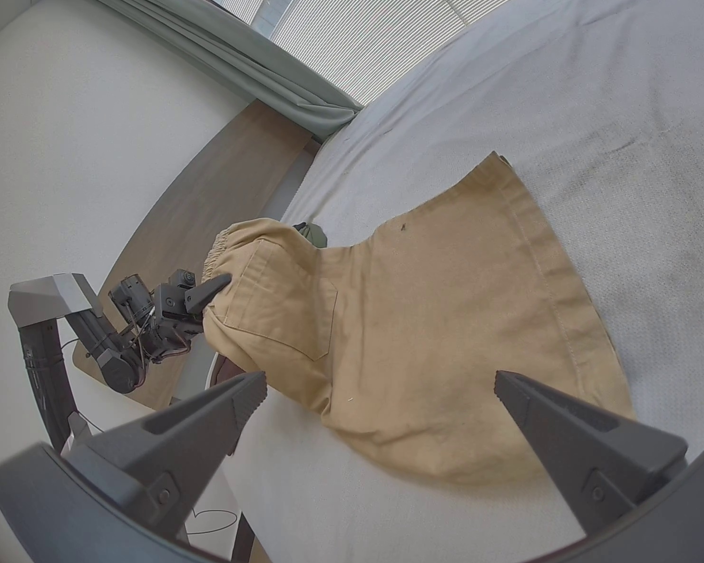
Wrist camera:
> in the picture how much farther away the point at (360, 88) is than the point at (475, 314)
85.6 centimeters
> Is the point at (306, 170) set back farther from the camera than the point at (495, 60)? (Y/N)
Y
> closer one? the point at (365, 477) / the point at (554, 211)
the point at (554, 211)
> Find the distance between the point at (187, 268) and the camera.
85.3 centimeters
